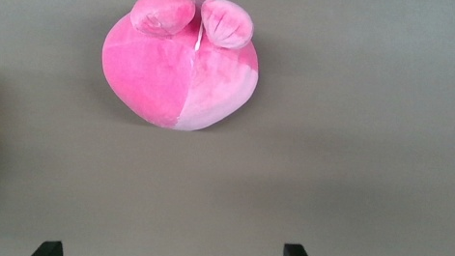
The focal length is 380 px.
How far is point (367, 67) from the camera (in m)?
0.525
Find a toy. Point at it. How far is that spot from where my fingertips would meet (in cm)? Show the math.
Where the fingertips would meet: pixel (177, 253), depth ~ 16.4 cm
Toy: pixel (179, 57), depth ~ 37.3 cm
Ahead = object depth - fingertip depth = 37.3 - 16.4 = 20.9 cm
Right of the fingertips ~ -1.2 cm
Down from the fingertips ~ -11.9 cm
Total distance = sqrt(ahead**2 + right**2 + down**2) = sqrt(20.9**2 + (-1.2)**2 + (-11.9)**2) = 24.1 cm
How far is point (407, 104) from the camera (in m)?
0.538
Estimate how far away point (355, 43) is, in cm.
51.8
